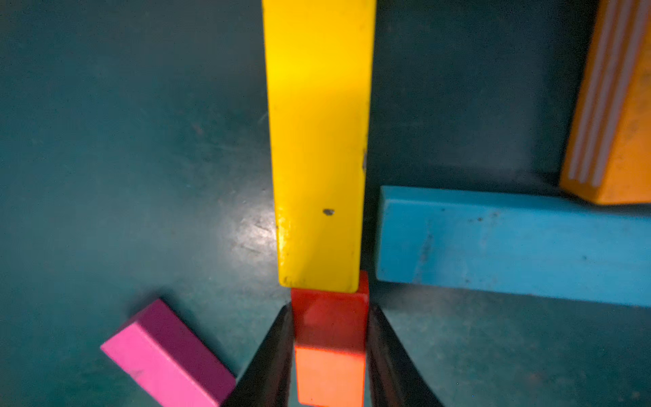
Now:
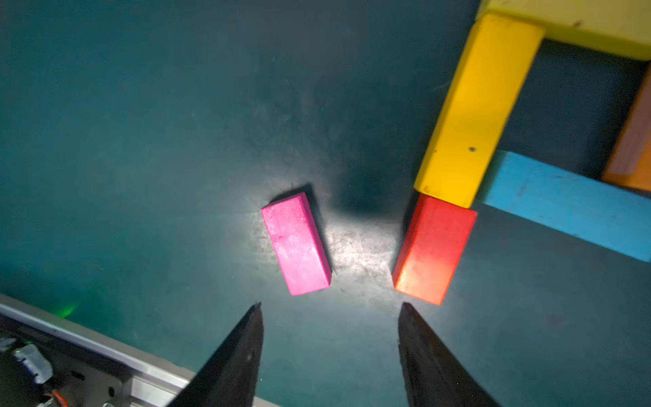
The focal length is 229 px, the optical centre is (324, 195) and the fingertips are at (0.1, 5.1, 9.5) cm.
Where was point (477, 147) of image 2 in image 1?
[334, 207]
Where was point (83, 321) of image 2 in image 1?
out of view
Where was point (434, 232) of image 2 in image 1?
[319, 332]
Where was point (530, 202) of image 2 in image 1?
[444, 265]
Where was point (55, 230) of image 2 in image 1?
out of view
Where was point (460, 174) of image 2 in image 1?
[325, 250]
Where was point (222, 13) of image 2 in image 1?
out of view
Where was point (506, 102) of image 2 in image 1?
[358, 126]
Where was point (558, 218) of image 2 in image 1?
[495, 279]
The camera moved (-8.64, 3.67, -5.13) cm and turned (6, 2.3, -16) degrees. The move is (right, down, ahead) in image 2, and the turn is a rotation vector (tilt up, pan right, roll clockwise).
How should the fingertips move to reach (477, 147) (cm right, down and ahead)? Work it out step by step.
Match in image 1: (334, 207)
Lens distortion: small
Corrected for the turn = (334, 207) rotated by (-6, -2.3, 16) degrees = (318, 232)
Parallax in x = 318 − 477 = -159 px
Pixels from centre = 318 − 324 = -6 px
Depth = (focal length × move right − pixels from centre × move ahead) / parallax = (229 × (-8.64) − (-6) × (-5.13)) / (-159) = (-1978.56 − 30.78) / (-159) = -2009.34 / (-159) = 12.6 cm
Right of the camera = (x − centre x) × depth / focal length = (477 − 324) × 12.6 / 229 = 8.4 cm
Down from the camera = (y − centre y) × depth / focal length = (147 − 195) × 12.6 / 229 = -2.6 cm
From the fingertips = (right, down, depth) − fingertips = (8.4, -2.6, 12.6) − (0.1, 5.1, 9.5) = (8.3, -7.7, 3.1) cm
Between the fingers? no
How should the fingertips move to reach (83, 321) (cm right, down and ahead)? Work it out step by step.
Match in image 1: out of view, so can't triangulate
Depth by eye ≈ 20.6 cm
Right of the camera ≈ -21.8 cm
Down from the camera ≈ 10.7 cm
From the fingertips = (right, down, depth) − fingertips = (-21.8, 10.7, 20.6) − (0.1, 5.1, 9.5) = (-21.9, 5.6, 11.1) cm
Between the fingers? no
